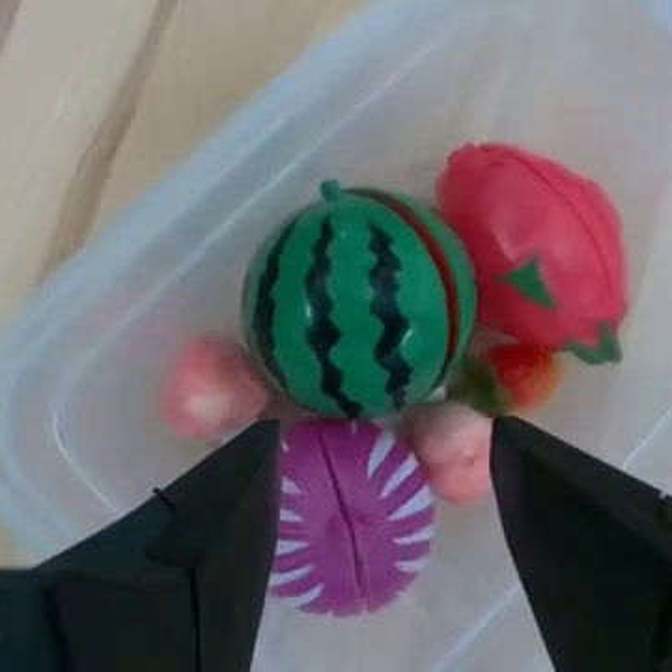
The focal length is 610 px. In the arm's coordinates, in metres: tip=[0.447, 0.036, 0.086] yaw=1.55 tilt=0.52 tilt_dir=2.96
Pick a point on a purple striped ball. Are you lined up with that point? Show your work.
Purple striped ball: pixel (353, 508)
Spot straight below the gripper: (349, 438)
Error right in the picture ≈ 0.001 m
Error up in the picture ≈ -0.017 m
Picture right, in the arm's axes = (cos(yaw), sin(yaw)) = (cos(1.55), sin(1.55)) = (0.021, 1.000)
Picture up, in the arm's axes = (-sin(yaw), cos(yaw)) = (-1.000, 0.021)
Move = error right * picture right + error up * picture up = 0.001 * (0.021, 1.000) + (-0.017) * (-1.000, 0.021) = (0.017, 0.001) m
New position = tip + move = (0.447, 0.036) + (0.017, 0.001) = (0.464, 0.037) m
Length of the move = sqrt(0.017^2 + 0.001^2) = 0.017 m
Lined up (within 0.02 m)? 0.017 < 0.02, so yes
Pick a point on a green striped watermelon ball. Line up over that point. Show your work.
Green striped watermelon ball: pixel (359, 322)
Spot straight below the gripper: (349, 438)
Error right in the picture ≈ -0.001 m
Error up in the picture ≈ 0.027 m
Picture right, in the arm's axes = (cos(yaw), sin(yaw)) = (cos(1.55), sin(1.55)) = (0.021, 1.000)
Picture up, in the arm's axes = (-sin(yaw), cos(yaw)) = (-1.000, 0.021)
Move = error right * picture right + error up * picture up = -0.001 * (0.021, 1.000) + 0.027 * (-1.000, 0.021) = (-0.027, 0.000) m
New position = tip + move = (0.447, 0.036) + (-0.027, 0.000) = (0.420, 0.036) m
Length of the move = sqrt((-0.027)^2 + 0.000^2) = 0.027 m
Lined up before the move (within 0.02 m)? 0.027 >= 0.02, so no
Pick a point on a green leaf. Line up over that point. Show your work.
Green leaf: pixel (531, 284)
Spot straight below the gripper: (349, 438)
Error right in the picture ≈ 0.049 m
Error up in the picture ≈ 0.042 m
Picture right, in the arm's axes = (cos(yaw), sin(yaw)) = (cos(1.55), sin(1.55)) = (0.021, 1.000)
Picture up, in the arm's axes = (-sin(yaw), cos(yaw)) = (-1.000, 0.021)
Move = error right * picture right + error up * picture up = 0.049 * (0.021, 1.000) + 0.042 * (-1.000, 0.021) = (-0.041, 0.050) m
New position = tip + move = (0.447, 0.036) + (-0.041, 0.050) = (0.406, 0.086) m
Length of the move = sqrt((-0.041)^2 + 0.050^2) = 0.065 m
Lined up before the move (within 0.02 m)? 0.065 >= 0.02, so no
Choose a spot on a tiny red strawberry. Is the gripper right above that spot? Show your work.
Tiny red strawberry: pixel (523, 374)
Spot straight below the gripper: (349, 438)
Error right in the picture ≈ 0.055 m
Error up in the picture ≈ 0.020 m
Picture right, in the arm's axes = (cos(yaw), sin(yaw)) = (cos(1.55), sin(1.55)) = (0.021, 1.000)
Picture up, in the arm's axes = (-sin(yaw), cos(yaw)) = (-1.000, 0.021)
Move = error right * picture right + error up * picture up = 0.055 * (0.021, 1.000) + 0.020 * (-1.000, 0.021) = (-0.019, 0.055) m
New position = tip + move = (0.447, 0.036) + (-0.019, 0.055) = (0.428, 0.091) m
Length of the move = sqrt((-0.019)^2 + 0.055^2) = 0.058 m
Lined up (within 0.02 m)? 0.058 >= 0.02, so no
